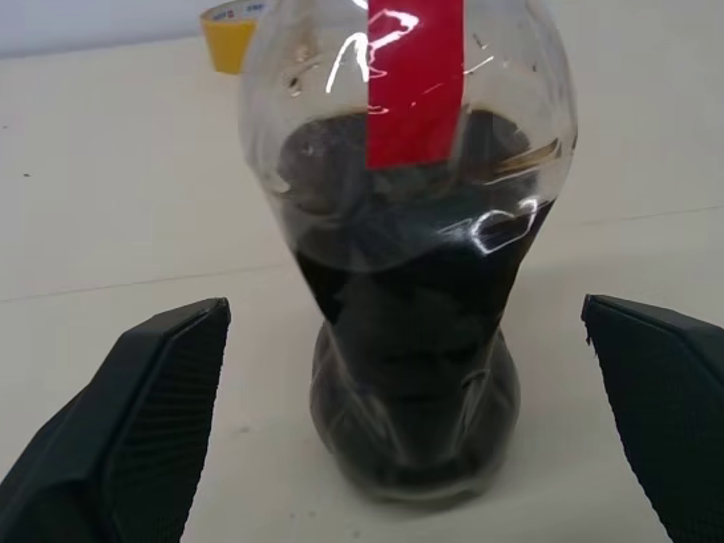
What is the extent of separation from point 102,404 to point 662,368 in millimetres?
78

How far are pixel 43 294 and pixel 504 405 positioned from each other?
0.185 m

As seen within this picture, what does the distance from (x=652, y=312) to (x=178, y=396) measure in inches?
3.00

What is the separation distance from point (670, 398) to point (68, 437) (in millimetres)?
80

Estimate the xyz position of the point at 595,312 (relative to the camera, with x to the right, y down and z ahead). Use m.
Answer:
(0.044, 0.008, 0.099)

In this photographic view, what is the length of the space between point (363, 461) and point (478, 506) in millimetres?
30

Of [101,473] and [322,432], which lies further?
[322,432]

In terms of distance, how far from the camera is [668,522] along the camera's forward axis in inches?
3.06

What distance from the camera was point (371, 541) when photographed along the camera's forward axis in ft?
0.396

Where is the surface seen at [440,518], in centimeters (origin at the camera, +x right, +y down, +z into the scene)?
(1.9, 5.8, 12.3)

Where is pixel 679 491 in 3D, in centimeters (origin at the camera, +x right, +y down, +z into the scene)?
(4.5, 3.1, 7.3)

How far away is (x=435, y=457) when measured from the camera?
11.4cm

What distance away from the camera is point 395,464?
116mm

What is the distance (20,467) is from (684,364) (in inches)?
3.36

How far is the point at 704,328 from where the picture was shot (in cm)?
7.7

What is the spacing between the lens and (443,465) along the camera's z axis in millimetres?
116

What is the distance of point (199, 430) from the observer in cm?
8.2

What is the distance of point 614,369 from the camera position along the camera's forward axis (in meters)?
0.092

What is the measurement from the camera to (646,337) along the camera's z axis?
82mm
